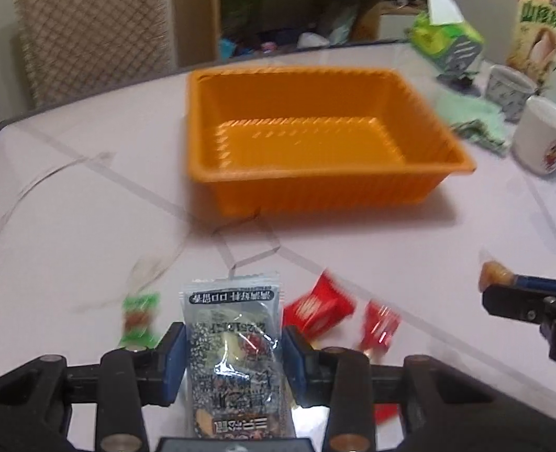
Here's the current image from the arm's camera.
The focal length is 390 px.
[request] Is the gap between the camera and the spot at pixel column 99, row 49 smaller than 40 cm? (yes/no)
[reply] no
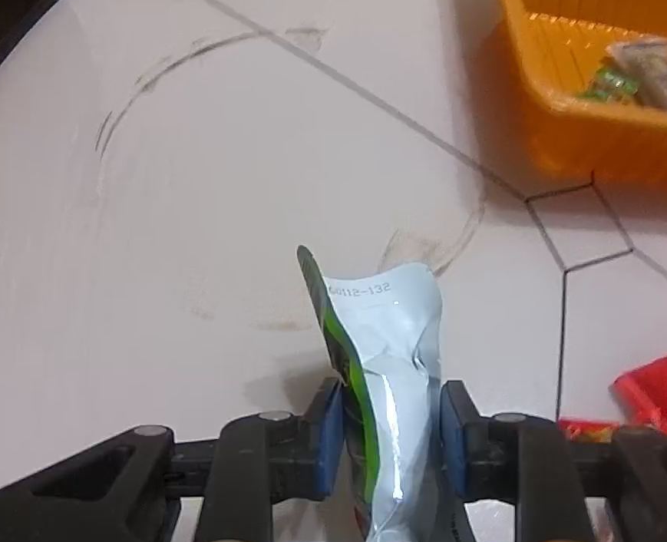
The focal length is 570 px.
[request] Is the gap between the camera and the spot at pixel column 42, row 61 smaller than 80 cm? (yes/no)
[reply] yes
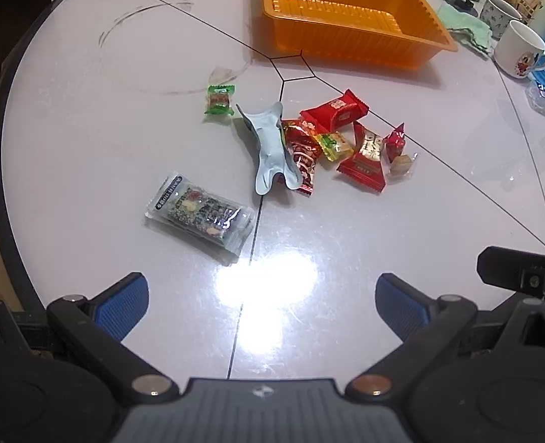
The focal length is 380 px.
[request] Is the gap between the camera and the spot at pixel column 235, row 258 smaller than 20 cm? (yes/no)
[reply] no
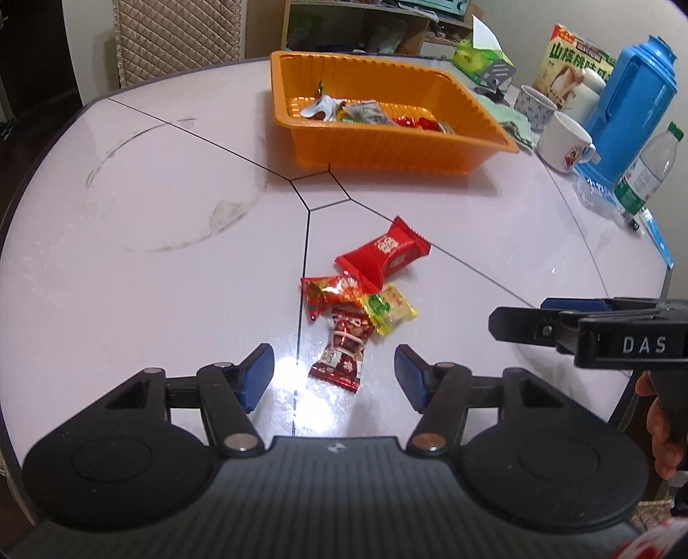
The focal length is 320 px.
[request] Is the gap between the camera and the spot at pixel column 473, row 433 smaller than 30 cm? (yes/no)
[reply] yes
